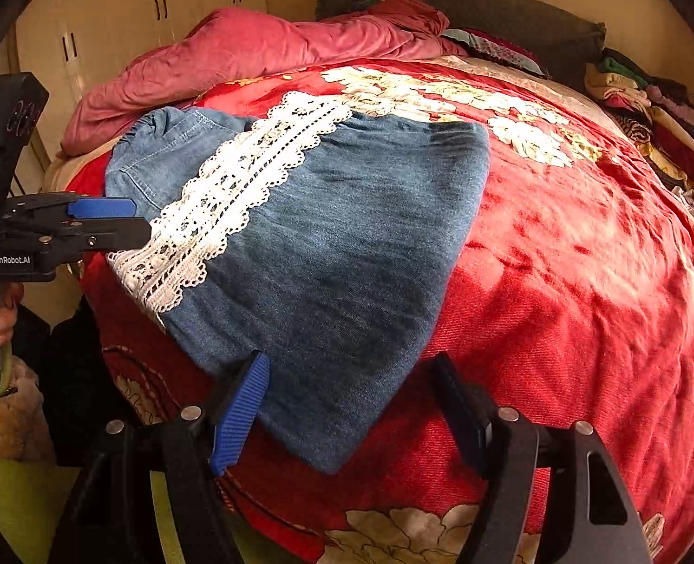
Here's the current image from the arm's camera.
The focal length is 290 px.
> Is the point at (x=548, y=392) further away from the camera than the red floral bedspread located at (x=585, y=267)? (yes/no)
No.
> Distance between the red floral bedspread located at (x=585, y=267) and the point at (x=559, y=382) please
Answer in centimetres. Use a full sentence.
A string stretched from the red floral bedspread located at (x=585, y=267) to the point at (x=559, y=382) would measure 8.3 cm.
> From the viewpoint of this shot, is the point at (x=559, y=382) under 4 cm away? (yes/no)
No.
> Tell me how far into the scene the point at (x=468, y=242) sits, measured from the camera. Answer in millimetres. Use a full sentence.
From the viewpoint of this photo, the point at (x=468, y=242) is 147 mm away.
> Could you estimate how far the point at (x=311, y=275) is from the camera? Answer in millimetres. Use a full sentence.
From the viewpoint of this photo, the point at (x=311, y=275) is 133 mm away.
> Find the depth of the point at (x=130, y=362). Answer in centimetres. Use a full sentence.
From the lens, the point at (x=130, y=362) is about 16.5 cm away.
